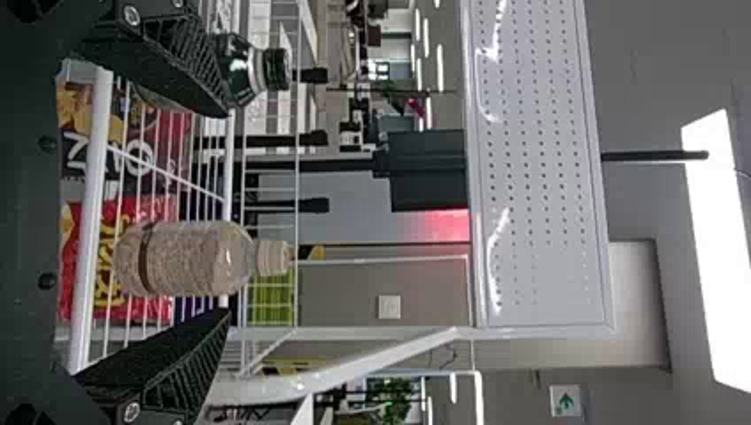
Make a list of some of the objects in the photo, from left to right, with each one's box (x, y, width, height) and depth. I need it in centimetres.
clear plastic bottle: [113, 221, 144, 77], 30.3 cm
white light switch: [379, 296, 21, 23], 212.4 cm
white perforated metal panel: [462, 0, 151, 336], 53.0 cm
green exit sign: [551, 384, 32, 34], 286.0 cm

